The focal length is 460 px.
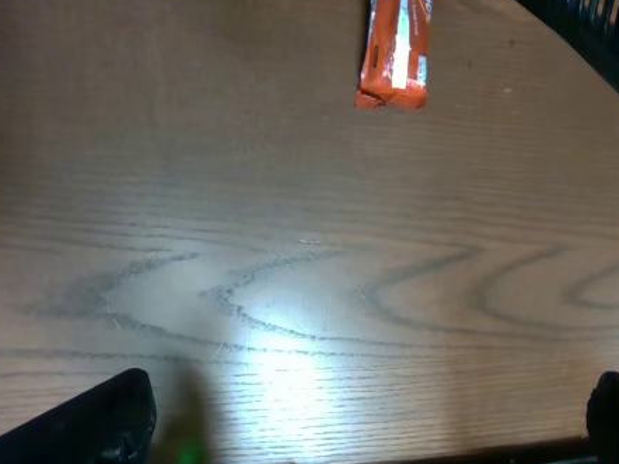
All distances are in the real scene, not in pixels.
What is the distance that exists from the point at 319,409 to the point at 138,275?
0.591 ft

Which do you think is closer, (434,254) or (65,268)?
(65,268)

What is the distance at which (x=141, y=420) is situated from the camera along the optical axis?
0.097 m

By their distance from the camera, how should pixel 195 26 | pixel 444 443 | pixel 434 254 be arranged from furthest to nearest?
pixel 444 443 > pixel 434 254 > pixel 195 26

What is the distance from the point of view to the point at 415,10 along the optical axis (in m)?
0.294

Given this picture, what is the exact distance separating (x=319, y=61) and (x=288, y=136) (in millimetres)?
56

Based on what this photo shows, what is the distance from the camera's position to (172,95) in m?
0.318

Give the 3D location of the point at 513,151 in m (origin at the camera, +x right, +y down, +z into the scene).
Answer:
(0.166, -0.065, 0.354)

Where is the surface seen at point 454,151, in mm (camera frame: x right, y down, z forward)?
(114, -63, 348)

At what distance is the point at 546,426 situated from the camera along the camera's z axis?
421 millimetres

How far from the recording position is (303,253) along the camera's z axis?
35.3 cm

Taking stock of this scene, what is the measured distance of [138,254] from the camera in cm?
33.9

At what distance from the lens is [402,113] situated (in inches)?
13.27

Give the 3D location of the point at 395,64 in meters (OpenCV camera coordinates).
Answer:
(0.058, -0.113, 0.303)

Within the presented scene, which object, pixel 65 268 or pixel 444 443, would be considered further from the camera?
pixel 444 443

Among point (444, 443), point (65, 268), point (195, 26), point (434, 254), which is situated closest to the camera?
point (195, 26)

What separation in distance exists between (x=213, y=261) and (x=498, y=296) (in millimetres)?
239

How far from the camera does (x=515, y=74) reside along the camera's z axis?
13.36 inches

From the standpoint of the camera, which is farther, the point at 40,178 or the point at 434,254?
the point at 434,254

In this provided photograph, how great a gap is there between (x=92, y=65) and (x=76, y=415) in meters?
0.285

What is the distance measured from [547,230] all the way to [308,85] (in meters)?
0.235

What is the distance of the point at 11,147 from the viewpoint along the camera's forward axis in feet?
1.033

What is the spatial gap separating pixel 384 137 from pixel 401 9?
0.088 meters
